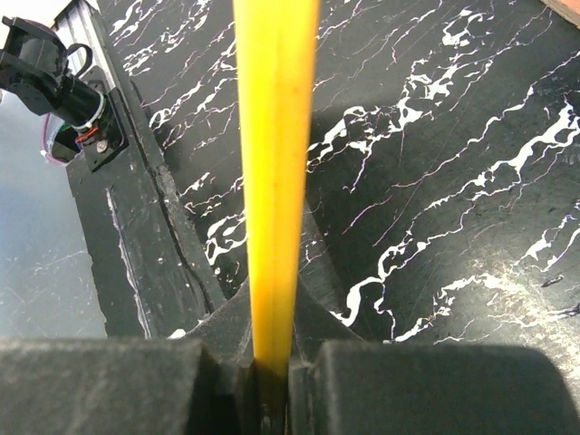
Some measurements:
Pixel column 98, row 328 sits 43.8 cm from the camera.
Pixel column 558, row 73 has a depth from the camera of 31.5 cm.
Between pixel column 98, row 328 and pixel column 459, row 107, the distance is 43.7 cm.
From the viewpoint of this photo, pixel column 182, row 55 is 53.6 cm away.
The scene depth at pixel column 347, row 139 is 38.0 cm.
